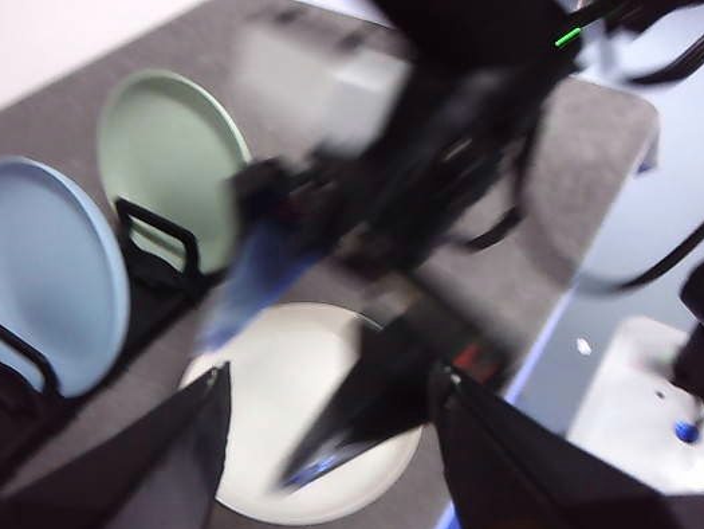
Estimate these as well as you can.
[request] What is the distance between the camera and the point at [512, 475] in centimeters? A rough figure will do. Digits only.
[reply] 9
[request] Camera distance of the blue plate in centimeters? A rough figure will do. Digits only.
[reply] 52
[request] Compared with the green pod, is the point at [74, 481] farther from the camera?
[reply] not in the image
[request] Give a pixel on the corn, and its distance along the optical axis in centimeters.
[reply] not found
